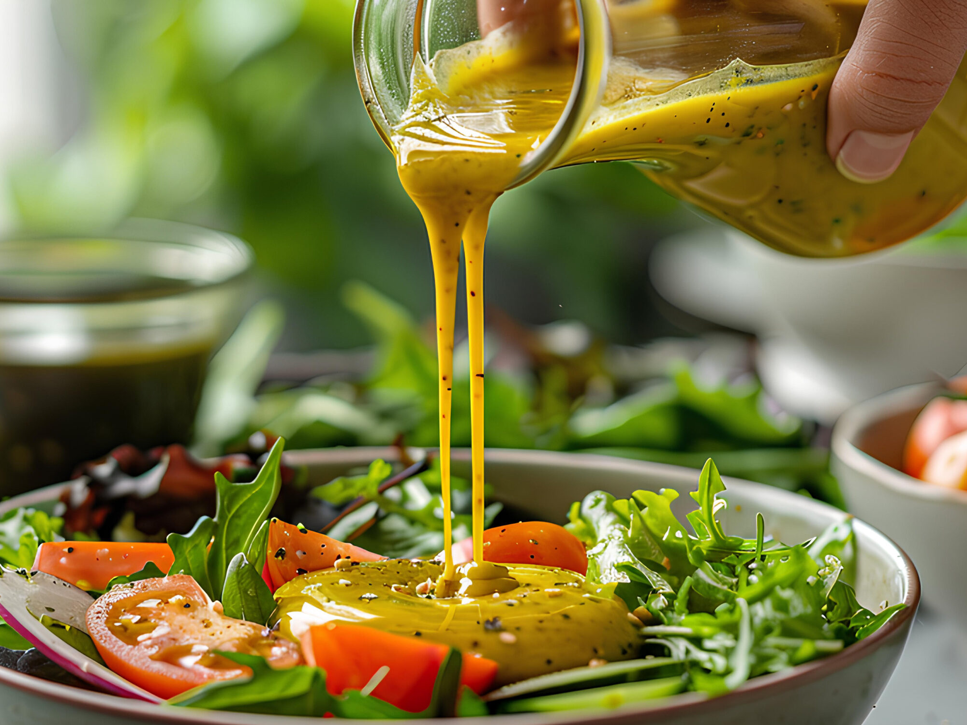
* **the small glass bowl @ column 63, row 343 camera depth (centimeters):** 51.8
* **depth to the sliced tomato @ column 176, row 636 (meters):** 0.364
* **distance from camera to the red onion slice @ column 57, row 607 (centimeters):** 37.8
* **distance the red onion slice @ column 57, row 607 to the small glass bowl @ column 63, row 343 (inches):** 6.1
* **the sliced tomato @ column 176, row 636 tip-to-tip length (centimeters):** 4.2
